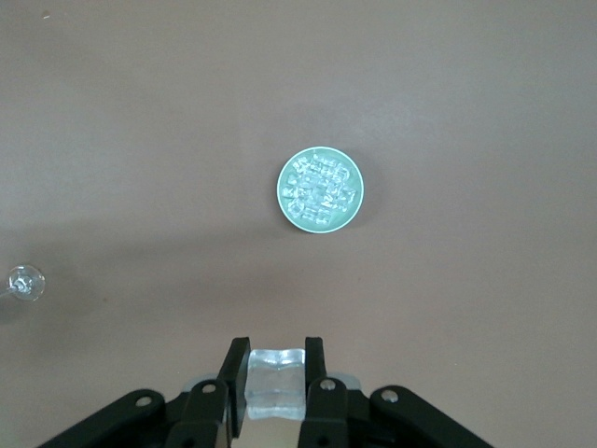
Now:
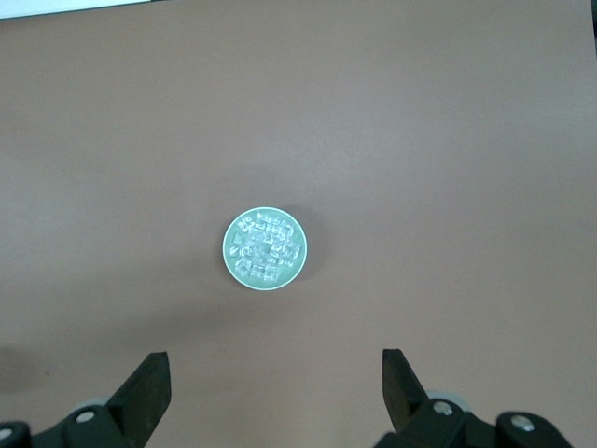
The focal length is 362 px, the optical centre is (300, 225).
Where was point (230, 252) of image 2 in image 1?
[284, 192]
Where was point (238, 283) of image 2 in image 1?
[290, 224]
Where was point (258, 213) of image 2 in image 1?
[314, 154]
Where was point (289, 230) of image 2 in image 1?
[345, 173]
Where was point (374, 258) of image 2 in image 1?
[431, 209]
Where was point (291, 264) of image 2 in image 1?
[345, 209]
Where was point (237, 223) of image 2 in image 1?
[292, 163]
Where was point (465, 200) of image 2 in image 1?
[538, 152]
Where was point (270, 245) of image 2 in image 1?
[325, 188]
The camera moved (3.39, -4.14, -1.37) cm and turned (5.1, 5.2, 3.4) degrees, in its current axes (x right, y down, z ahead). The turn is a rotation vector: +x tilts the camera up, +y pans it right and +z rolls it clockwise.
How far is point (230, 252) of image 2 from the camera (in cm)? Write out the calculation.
Same point in image 1: (284, 192)
Lens distortion: small
Without the rotation = (284, 192) rotated by (-5.1, -5.2, -3.4) degrees = (250, 226)
Disparity in y = 226 - 252 = -26 px
Pixels from centre = 226 - 225 = 1 px
Depth = (focal length * move down - pixels from centre * move ahead) / disparity = (362 * (-4.14) - 1 * (-1.37)) / (-26) = (-1498.68 - (-1.37)) / (-26) = -1497.31 / (-26) = 57.6 cm
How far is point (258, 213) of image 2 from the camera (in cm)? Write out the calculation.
Same point in image 1: (314, 154)
Lens distortion: small
Without the rotation = (314, 154) rotated by (-5.1, -5.2, -3.4) degrees = (278, 187)
Disparity in y = 187 - 213 = -26 px
Pixels from centre = 187 - 225 = -38 px
Depth = (focal length * move down - pixels from centre * move ahead) / disparity = (362 * (-4.14) - (-38) * (-1.37)) / (-26) = (-1498.68 - 52.06) / (-26) = -1550.74 / (-26) = 59.6 cm
